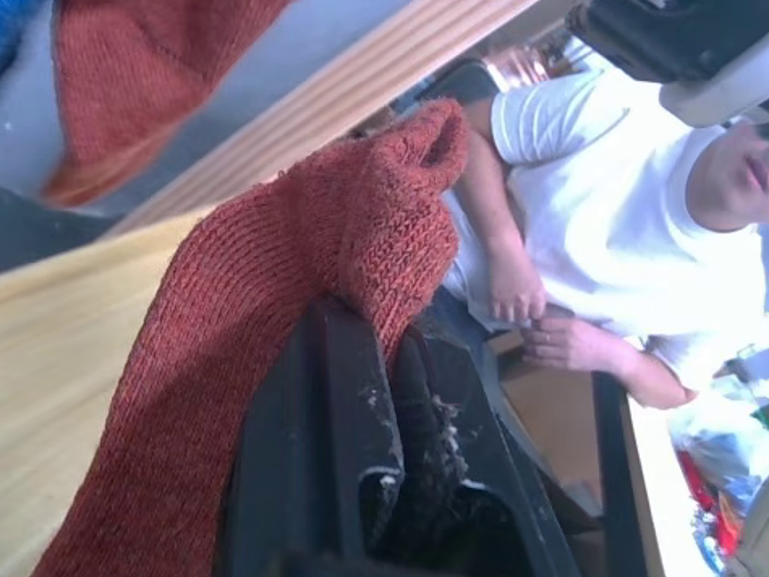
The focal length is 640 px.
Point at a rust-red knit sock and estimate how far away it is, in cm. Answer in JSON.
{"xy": [355, 224], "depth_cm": 9.4}
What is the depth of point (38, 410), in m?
0.308
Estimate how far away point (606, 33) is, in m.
0.152
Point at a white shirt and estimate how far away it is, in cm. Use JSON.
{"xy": [599, 158], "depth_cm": 87.6}
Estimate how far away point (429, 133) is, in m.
0.108
